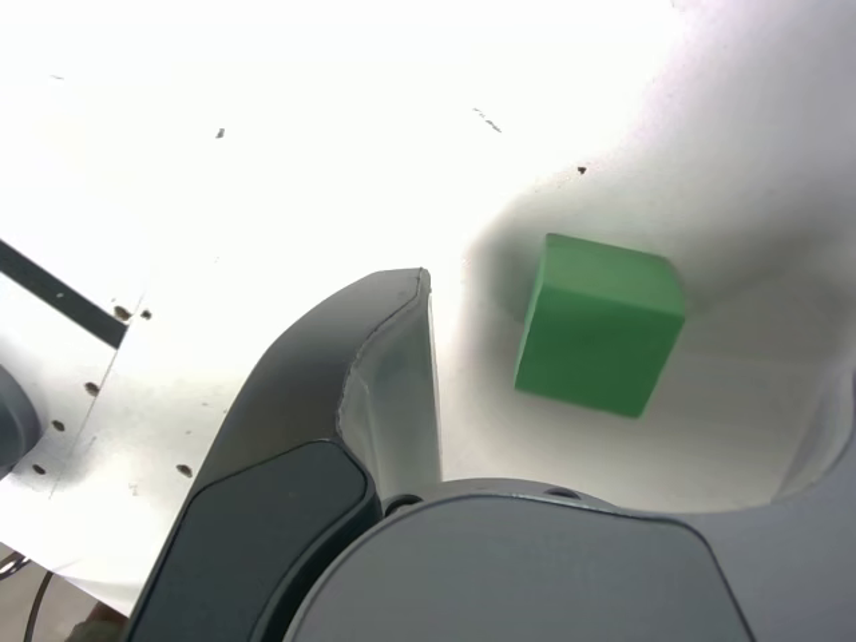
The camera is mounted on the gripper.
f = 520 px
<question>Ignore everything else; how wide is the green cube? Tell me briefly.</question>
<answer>1.6 inches, roughly.</answer>
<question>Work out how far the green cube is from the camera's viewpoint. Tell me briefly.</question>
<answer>I'd estimate 5.7 inches.</answer>
